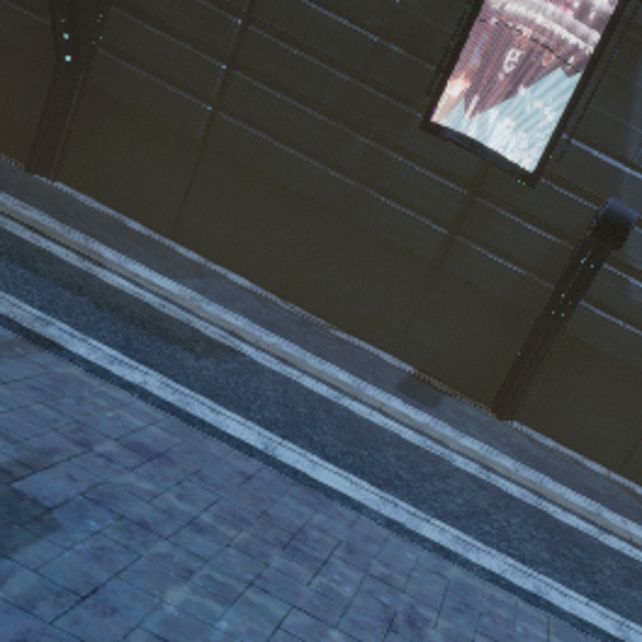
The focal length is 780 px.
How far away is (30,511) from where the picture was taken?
20.8ft

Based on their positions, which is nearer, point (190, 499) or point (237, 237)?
point (190, 499)

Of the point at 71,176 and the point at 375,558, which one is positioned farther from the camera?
the point at 71,176

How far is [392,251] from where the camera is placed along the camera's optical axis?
60.6ft

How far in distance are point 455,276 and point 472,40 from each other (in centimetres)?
481

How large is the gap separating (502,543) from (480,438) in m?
4.96

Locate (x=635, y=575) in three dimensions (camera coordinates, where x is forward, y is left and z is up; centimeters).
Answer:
(1095, -485, -387)

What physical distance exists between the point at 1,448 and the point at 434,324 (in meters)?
12.5

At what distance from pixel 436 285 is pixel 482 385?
253 centimetres

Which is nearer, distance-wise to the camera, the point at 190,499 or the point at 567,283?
the point at 190,499

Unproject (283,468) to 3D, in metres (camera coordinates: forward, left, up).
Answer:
(9.31, 0.42, -1.80)

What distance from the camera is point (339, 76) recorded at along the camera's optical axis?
18.3m

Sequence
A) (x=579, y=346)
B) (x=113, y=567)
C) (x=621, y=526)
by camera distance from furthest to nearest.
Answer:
(x=579, y=346)
(x=621, y=526)
(x=113, y=567)

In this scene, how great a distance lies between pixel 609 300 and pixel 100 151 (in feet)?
40.2

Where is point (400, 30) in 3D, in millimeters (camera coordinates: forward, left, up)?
(18137, -1845, 5948)

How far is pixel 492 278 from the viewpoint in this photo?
1767 cm

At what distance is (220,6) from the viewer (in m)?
19.2

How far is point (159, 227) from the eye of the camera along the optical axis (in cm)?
2000

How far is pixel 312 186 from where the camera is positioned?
18672 millimetres

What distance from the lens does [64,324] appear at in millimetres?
10945

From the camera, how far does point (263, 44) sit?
18.8 meters

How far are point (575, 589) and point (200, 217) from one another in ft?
43.4

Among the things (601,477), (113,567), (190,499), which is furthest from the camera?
(601,477)
